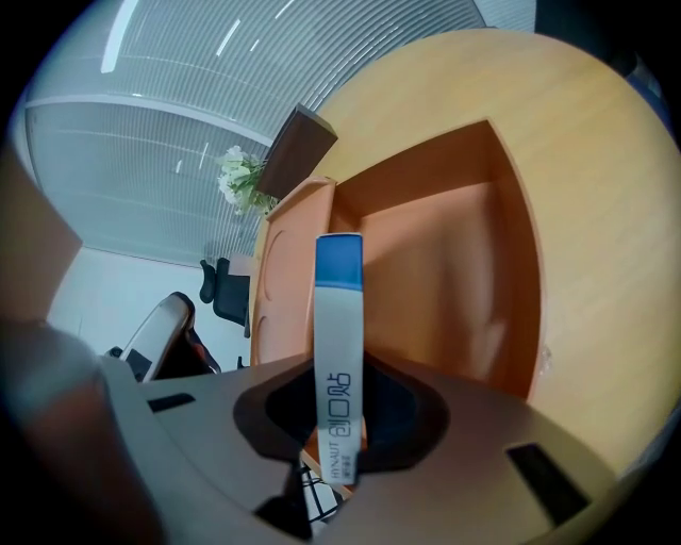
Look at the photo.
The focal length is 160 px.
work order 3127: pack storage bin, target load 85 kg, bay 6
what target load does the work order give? the target load is 85 kg.
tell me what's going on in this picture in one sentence a gripper is holding a slim packet with printed writing over an open orange-brown box on a wooden table, with chairs and white flowers in the background.
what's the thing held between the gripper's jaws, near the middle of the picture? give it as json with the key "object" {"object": "slim white box with a blue end"}
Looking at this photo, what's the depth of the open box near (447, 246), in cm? 10.3
